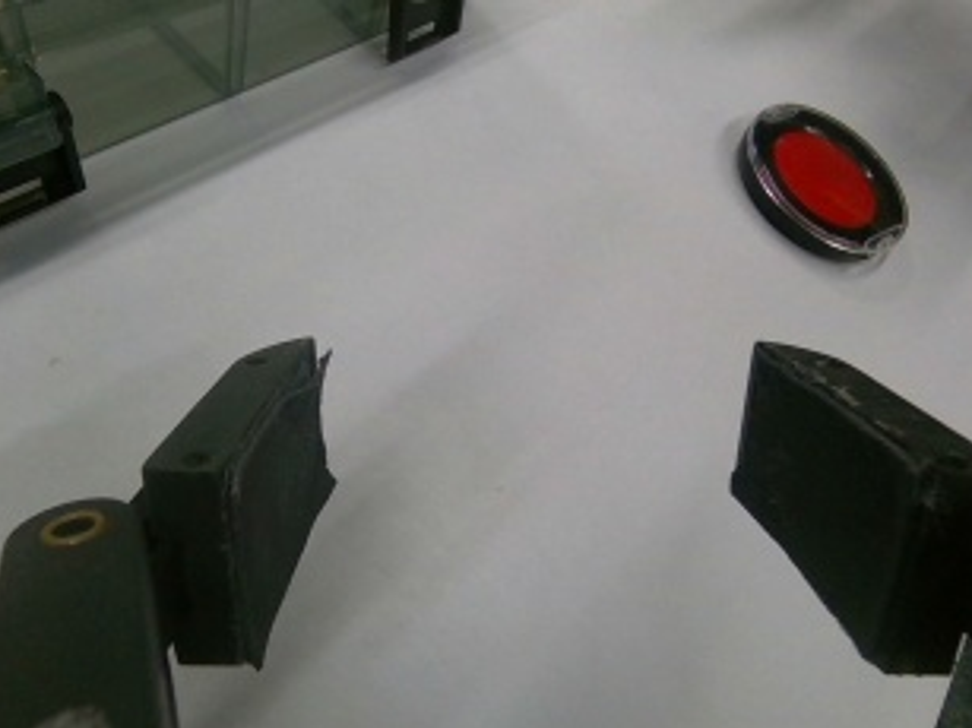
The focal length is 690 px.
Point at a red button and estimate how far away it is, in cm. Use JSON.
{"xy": [827, 182], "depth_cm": 22.8}
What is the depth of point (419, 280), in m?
0.167
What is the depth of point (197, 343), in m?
0.142
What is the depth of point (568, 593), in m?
0.144
